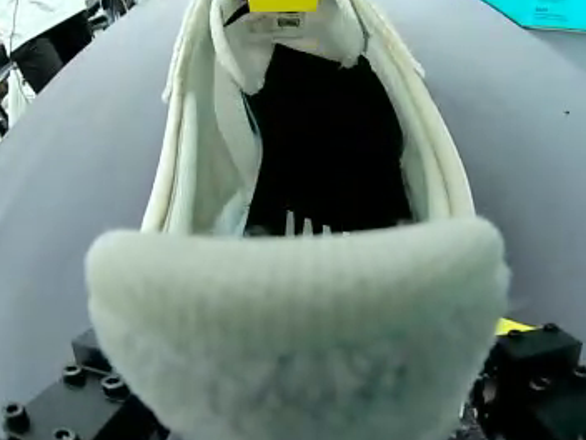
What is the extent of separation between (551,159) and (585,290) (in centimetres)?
8.9

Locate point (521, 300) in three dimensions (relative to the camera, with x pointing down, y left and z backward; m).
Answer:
(0.037, -0.095, -0.123)

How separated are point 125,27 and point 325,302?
2.248 feet

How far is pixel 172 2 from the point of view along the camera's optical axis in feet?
1.910

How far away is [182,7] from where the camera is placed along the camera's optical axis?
52.2cm

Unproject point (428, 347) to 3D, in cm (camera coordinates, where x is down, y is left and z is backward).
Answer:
(2.2, -2.2, -5.2)

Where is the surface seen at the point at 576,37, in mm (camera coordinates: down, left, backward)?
(-202, -323, -260)

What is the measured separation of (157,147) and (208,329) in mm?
217

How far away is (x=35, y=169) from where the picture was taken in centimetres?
26.3

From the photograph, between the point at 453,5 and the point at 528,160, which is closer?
the point at 528,160

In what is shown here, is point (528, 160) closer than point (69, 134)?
Yes

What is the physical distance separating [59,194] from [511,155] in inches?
12.46

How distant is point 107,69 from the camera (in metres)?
0.386

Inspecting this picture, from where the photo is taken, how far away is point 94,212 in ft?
0.677

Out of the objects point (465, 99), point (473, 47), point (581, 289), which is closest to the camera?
point (581, 289)

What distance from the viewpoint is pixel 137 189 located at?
0.212 meters

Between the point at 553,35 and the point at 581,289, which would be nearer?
the point at 581,289

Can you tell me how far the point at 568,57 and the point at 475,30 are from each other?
104 millimetres

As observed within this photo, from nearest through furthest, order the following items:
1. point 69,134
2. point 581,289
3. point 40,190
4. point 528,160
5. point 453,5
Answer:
point 581,289 → point 528,160 → point 40,190 → point 69,134 → point 453,5

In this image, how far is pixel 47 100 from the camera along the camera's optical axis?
37.5 cm

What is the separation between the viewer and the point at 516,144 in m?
0.178

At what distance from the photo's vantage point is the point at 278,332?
0.050 meters

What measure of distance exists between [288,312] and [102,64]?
0.503 meters
